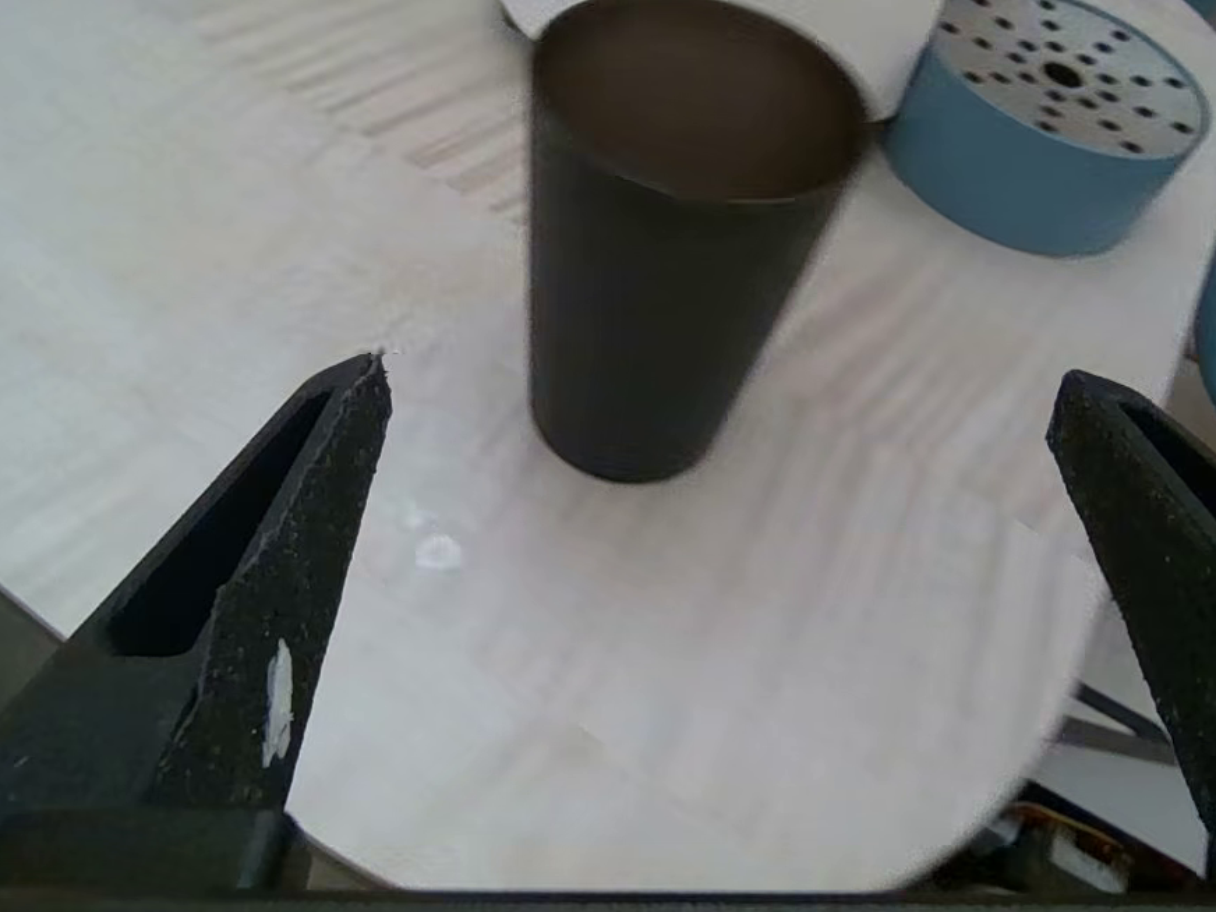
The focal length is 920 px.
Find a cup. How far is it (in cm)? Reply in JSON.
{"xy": [697, 115], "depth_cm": 23.6}
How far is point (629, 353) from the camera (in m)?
0.224
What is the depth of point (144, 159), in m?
0.327
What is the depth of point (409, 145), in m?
0.355
